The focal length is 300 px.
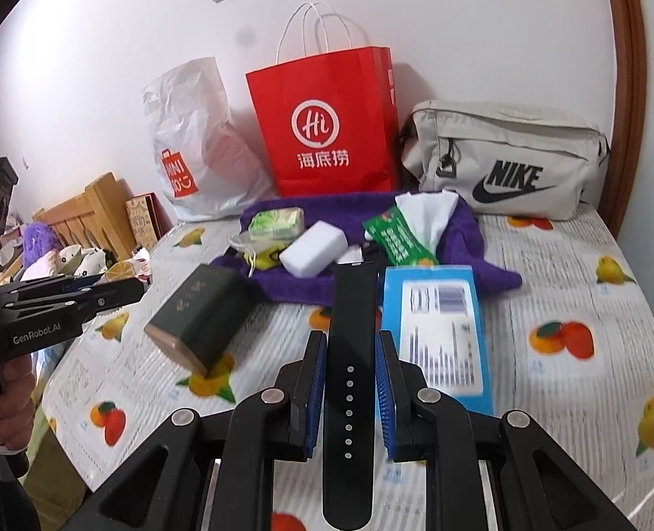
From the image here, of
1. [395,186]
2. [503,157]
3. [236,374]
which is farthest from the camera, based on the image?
[395,186]

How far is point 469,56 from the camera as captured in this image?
1.279 ft

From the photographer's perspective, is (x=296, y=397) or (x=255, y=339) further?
(x=255, y=339)

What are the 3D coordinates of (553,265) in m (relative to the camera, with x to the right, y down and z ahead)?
(0.309, 0.000, 0.317)

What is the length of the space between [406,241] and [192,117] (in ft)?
1.383

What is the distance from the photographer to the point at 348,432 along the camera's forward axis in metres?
0.100

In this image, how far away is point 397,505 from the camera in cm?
16.7

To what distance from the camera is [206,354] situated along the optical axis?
0.970 ft

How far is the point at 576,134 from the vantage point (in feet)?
1.011

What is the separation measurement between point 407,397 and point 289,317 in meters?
0.282

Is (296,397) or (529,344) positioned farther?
(529,344)

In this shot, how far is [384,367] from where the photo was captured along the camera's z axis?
96mm

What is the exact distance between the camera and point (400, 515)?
0.160m

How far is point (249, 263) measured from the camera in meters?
0.418

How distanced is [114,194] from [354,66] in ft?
3.067

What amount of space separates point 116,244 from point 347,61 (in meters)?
1.031

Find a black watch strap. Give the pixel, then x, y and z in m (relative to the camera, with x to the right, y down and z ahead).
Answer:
(350, 369), at (0.009, 0.043, 0.116)

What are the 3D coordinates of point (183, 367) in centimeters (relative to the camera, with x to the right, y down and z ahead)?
(-17.7, 12.4, 31.6)
